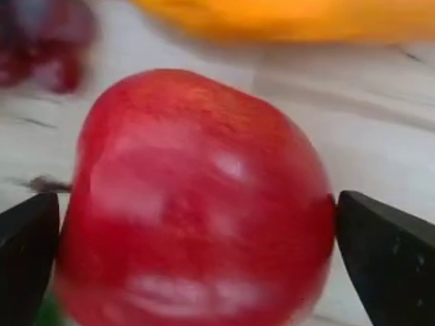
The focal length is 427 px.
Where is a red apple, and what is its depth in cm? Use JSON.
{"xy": [192, 214], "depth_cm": 9.3}
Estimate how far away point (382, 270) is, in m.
0.086
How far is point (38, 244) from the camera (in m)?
0.092
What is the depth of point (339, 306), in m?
0.158
